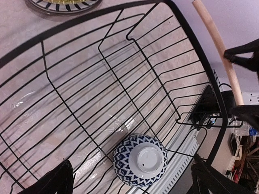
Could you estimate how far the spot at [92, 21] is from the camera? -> About 11.9 inches.
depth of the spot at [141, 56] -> Around 14.3 inches.
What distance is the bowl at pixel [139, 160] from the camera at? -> About 9.0 inches from the camera.
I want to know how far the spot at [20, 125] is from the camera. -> It's about 8.0 inches away.
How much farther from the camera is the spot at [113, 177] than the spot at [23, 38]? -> 2.6 inches behind.
